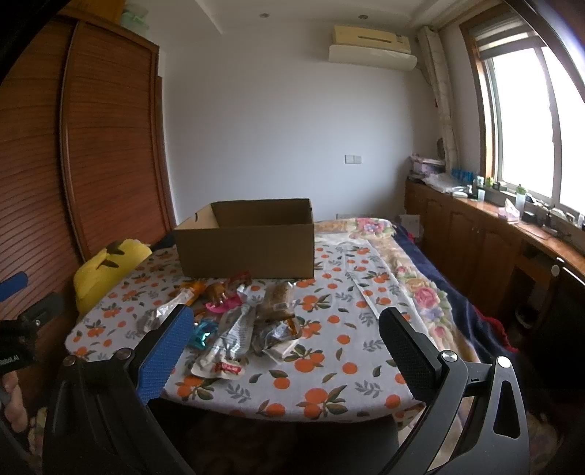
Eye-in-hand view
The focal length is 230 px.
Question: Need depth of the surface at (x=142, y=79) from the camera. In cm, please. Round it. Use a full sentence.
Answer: In this image, the depth of the surface at (x=142, y=79) is roughly 86 cm.

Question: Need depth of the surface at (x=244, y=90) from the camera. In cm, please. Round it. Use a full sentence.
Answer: In this image, the depth of the surface at (x=244, y=90) is roughly 183 cm.

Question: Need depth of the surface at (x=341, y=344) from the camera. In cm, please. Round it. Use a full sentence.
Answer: In this image, the depth of the surface at (x=341, y=344) is roughly 30 cm.

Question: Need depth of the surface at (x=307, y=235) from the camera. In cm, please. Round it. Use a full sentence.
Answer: In this image, the depth of the surface at (x=307, y=235) is roughly 44 cm.

